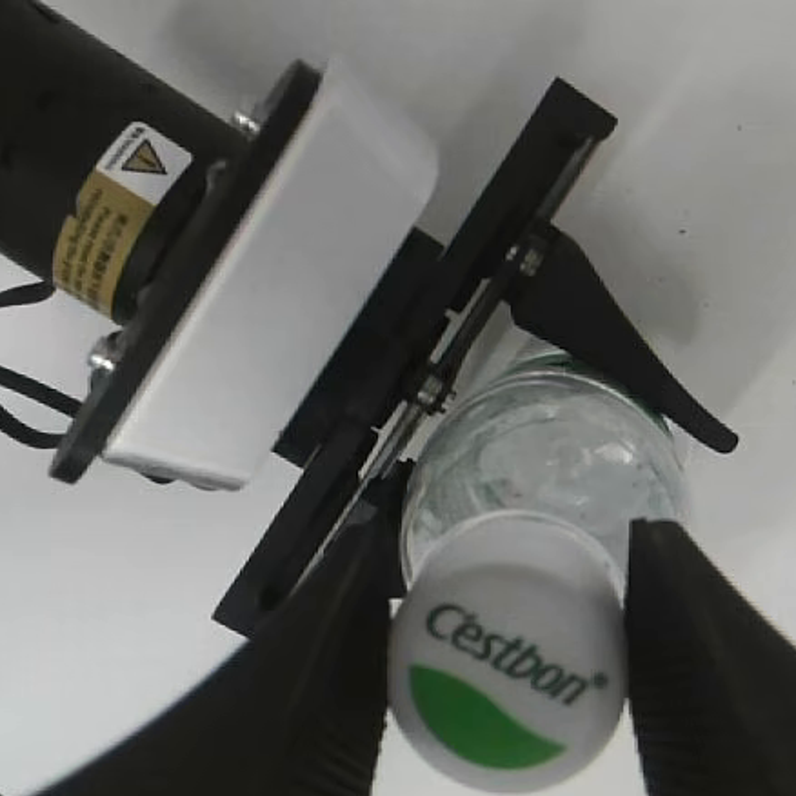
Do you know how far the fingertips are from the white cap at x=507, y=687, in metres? 0.023m
